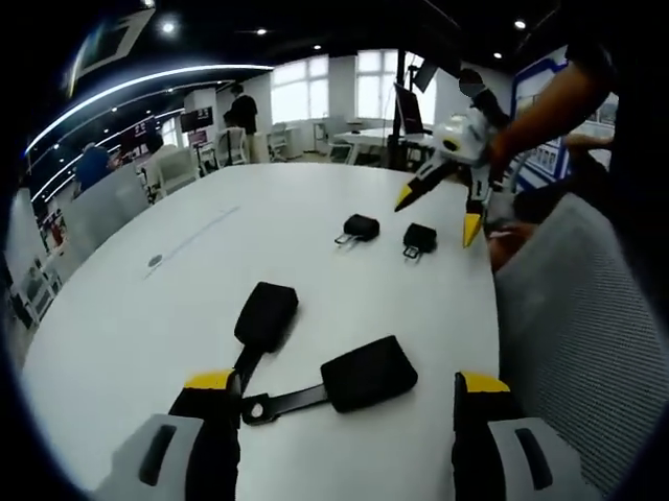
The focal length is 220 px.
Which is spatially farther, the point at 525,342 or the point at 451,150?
the point at 451,150

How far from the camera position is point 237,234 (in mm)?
385

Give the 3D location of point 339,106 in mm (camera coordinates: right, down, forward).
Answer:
(-115, -3213, 3580)

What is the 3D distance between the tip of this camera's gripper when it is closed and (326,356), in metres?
0.094

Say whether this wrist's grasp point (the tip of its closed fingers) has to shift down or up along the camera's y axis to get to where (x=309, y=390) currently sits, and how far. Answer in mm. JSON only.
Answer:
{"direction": "down", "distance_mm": 51}

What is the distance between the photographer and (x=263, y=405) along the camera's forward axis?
0.521 feet

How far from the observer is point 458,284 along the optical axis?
27.4 centimetres

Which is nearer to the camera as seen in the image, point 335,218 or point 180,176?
point 335,218

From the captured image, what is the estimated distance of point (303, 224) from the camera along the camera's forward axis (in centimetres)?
40.2

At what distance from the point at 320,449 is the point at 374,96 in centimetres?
465.6

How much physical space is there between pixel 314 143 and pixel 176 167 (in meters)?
3.186

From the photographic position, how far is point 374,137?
70.91 inches

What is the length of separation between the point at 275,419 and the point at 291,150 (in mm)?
4681

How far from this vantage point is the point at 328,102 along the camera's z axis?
11.781 feet

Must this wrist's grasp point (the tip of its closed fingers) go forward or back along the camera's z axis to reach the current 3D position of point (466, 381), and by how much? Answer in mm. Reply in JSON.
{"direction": "back", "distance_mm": 31}

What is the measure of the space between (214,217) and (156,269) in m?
0.197

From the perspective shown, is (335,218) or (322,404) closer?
(322,404)

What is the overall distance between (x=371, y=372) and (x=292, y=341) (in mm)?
93

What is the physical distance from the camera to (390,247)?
34.0 centimetres

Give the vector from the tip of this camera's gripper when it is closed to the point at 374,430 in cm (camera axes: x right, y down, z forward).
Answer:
(2.1, 7.6, 3.0)

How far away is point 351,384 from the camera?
0.157 meters

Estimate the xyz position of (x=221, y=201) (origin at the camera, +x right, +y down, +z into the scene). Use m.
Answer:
(-0.350, -0.185, 0.536)

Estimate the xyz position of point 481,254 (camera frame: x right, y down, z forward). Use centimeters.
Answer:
(23.3, -2.3, 32.7)

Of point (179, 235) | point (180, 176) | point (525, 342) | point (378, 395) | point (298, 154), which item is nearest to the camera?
point (378, 395)

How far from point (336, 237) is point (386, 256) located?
0.093 metres

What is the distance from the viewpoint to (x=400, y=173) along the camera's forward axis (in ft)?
2.203

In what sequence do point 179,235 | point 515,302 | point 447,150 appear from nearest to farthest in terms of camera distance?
point 515,302 < point 447,150 < point 179,235
